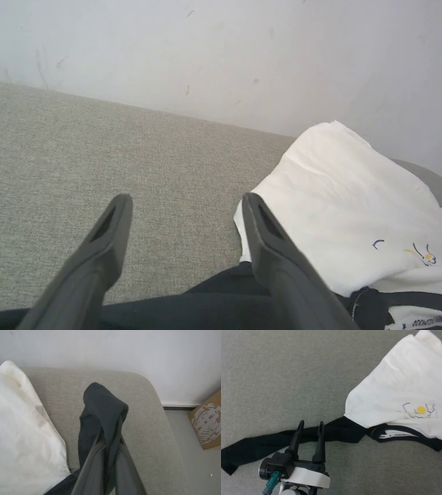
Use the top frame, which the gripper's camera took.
Q: How much farther from the camera is point (x=329, y=272) than point (x=40, y=325)? Measure in centimetres.
A: 18.4cm
Q: Check whether the distance from the camera to point (x=58, y=210) exceeds 8cm.
A: yes
Q: Compute the depth of point (x=232, y=41) in camera coordinates. Measure in centimetres.
A: 50.1cm
Q: Roughly how far is the white wall located at (x=233, y=32) from point (x=40, y=325) in the actual scene? Measure in centimetres.
A: 51.5cm
Q: Am I right that the white wall located at (x=233, y=32) is closer to the camera than point (x=12, y=170), or not?
A: no
Q: What's the camera depth reading for point (x=295, y=319)? Measure in centimetres.
A: 6.2cm
Q: Given 21cm, is point (x=158, y=57) nearer the camera than that?
A: no
Q: Calculate the distance from point (x=58, y=210) to point (x=232, y=41). Measure in centimetres.
A: 41.7cm
